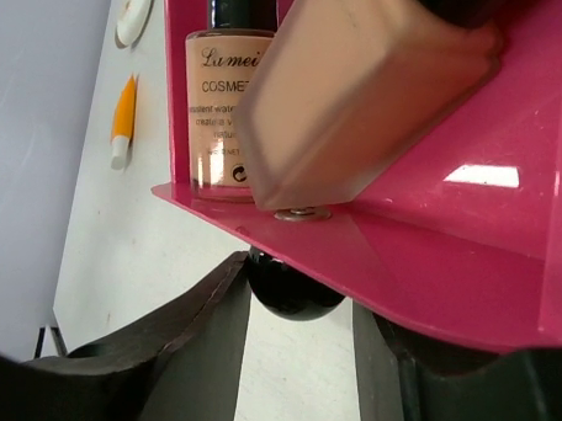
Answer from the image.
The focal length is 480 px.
Question: Estimate how far the open pink drawer near [470, 266] lies from the labelled bottle near [223, 94] in the physical scene.
Answer: ~90 millimetres

Question: Give me the range from the camera to the open pink drawer near [470, 266].
Answer: Approximately 91 millimetres.

Question: What's the camera depth reading for the surface at [150, 330]?
Answer: It's about 89 millimetres away.

Question: What's the distance from my viewpoint to the labelled bottle near [223, 94]?
Answer: It's roughly 147 millimetres from the lens.

